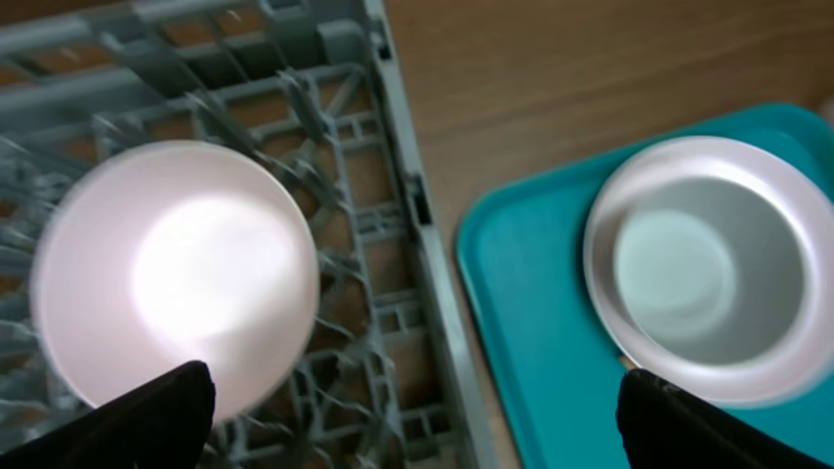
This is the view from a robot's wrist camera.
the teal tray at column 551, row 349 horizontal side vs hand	right
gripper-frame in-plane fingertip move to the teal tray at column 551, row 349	right 96 mm, down 134 mm
